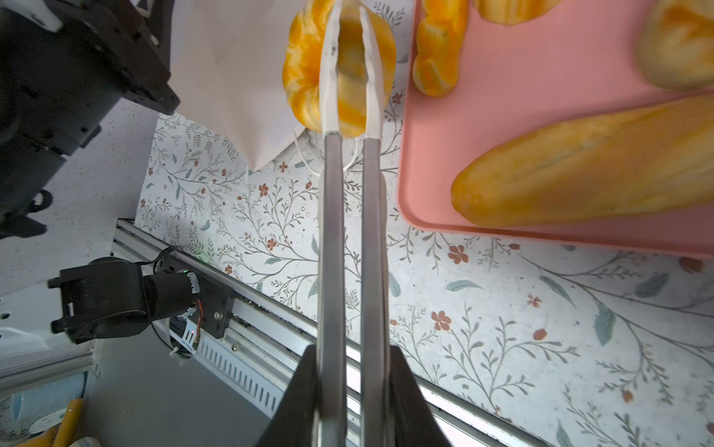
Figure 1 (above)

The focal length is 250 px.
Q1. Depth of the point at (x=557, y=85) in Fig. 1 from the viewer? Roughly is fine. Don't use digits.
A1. Twenty-two centimetres

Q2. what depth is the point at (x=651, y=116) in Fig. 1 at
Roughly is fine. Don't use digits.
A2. Sixteen centimetres

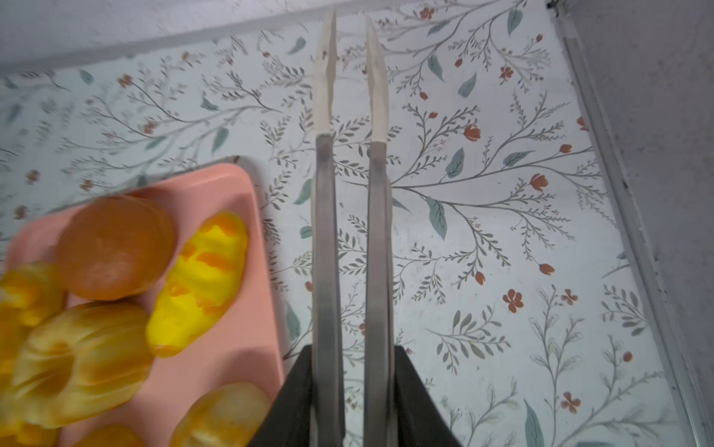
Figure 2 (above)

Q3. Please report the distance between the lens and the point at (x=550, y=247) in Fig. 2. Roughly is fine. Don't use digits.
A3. Twenty-two centimetres

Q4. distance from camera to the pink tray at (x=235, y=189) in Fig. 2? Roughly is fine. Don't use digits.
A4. Twenty-six centimetres

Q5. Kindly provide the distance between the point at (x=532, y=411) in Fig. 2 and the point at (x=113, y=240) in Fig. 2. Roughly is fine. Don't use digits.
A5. Thirty-seven centimetres

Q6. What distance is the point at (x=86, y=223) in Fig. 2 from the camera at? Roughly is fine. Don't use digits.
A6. Twenty-one centimetres

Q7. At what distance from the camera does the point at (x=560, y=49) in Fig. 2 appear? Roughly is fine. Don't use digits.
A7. Twenty-six centimetres

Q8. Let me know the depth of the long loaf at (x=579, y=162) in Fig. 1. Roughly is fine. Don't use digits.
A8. Seventeen centimetres

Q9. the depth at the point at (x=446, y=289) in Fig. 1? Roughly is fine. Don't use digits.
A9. Twenty-five centimetres

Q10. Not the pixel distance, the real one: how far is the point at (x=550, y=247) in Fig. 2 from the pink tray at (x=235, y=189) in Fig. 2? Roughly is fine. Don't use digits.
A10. Thirty centimetres

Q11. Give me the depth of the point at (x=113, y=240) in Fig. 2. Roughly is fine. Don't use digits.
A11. Twenty-one centimetres

